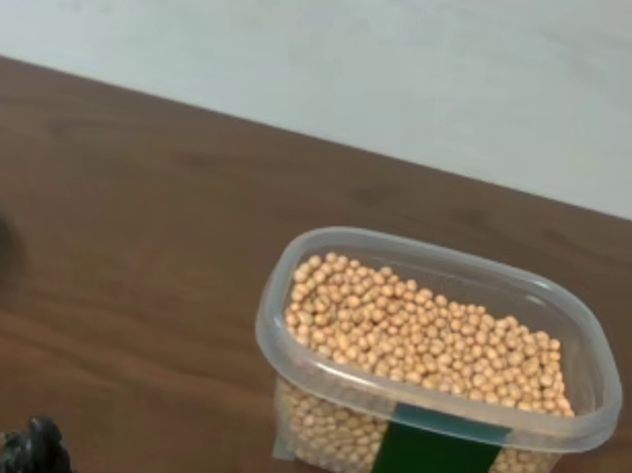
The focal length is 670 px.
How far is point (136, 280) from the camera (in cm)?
38.0
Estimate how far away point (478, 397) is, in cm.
28.7
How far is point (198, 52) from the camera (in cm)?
58.1
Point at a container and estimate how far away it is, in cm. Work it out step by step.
Location: (328, 391)
Edges: (257, 327), (616, 417)
Apparent size = √((616 − 257)² + (417 − 327)²) = 370 px
Actual size ≈ 14.7 cm
Distance = focal length × actual size ÷ apparent size = 670 × 14.7 ÷ 370 = 26.6 cm
